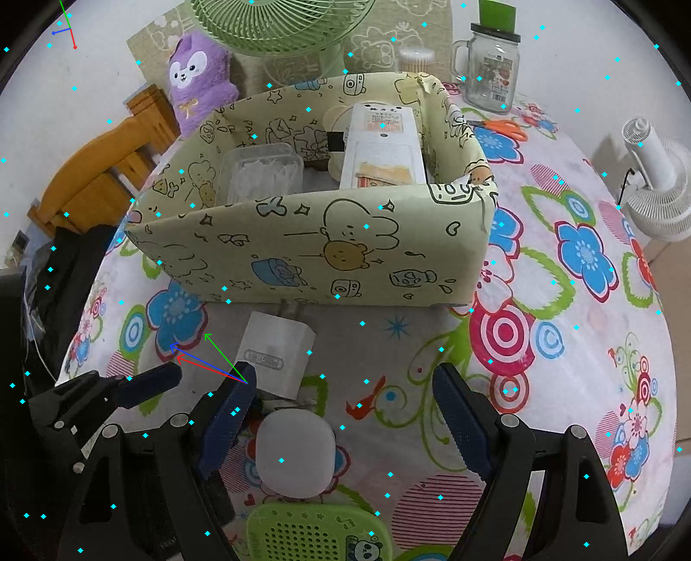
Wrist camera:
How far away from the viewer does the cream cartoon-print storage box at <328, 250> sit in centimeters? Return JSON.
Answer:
{"value_cm": 11.2}
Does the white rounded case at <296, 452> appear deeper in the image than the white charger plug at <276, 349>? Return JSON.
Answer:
{"value": false}
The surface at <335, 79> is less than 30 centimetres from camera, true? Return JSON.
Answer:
{"value": true}
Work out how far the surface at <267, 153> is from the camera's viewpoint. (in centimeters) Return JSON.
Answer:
{"value_cm": 16.9}
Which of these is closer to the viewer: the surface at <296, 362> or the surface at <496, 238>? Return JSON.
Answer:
{"value": "surface at <296, 362>"}
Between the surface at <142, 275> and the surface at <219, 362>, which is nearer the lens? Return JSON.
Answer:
{"value": "surface at <219, 362>"}
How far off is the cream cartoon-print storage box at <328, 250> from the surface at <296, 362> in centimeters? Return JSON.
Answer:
{"value_cm": 6.8}
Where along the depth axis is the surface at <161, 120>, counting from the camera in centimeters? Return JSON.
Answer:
{"value_cm": 35.7}
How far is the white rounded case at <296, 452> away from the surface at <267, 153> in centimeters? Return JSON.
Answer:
{"value_cm": 19.7}
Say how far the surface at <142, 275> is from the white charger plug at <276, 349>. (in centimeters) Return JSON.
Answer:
{"value_cm": 21.0}
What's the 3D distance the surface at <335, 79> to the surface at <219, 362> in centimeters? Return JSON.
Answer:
{"value_cm": 23.5}
